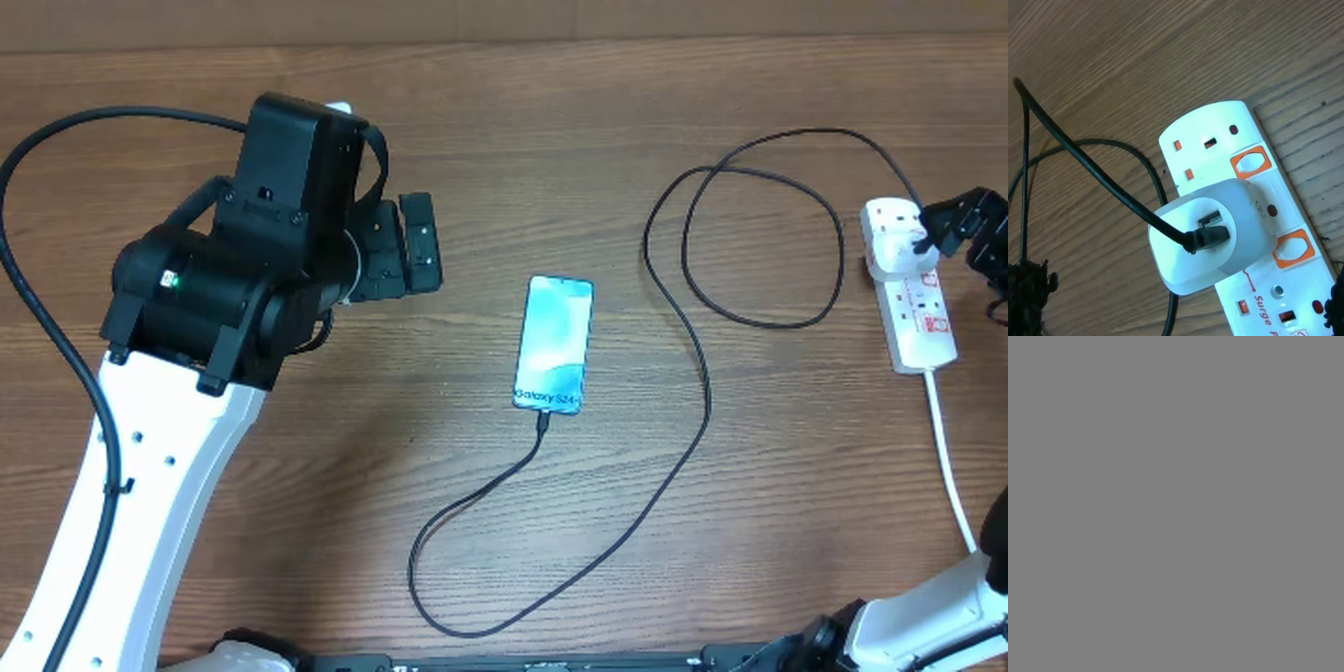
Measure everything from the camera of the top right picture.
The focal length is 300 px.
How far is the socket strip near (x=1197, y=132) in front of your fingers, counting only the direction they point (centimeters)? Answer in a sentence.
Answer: The remaining forward travel before the fingers are even with the socket strip near (x=1197, y=132) is 12.0 centimeters.
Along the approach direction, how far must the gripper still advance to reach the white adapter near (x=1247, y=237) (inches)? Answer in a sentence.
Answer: The gripper's remaining advance to be level with the white adapter near (x=1247, y=237) is 1.8 inches.
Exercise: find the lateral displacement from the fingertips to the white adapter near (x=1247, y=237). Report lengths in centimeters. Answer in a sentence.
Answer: Relative to the jaws, the side-to-side position of the white adapter near (x=1247, y=237) is 2.6 centimeters to the right.
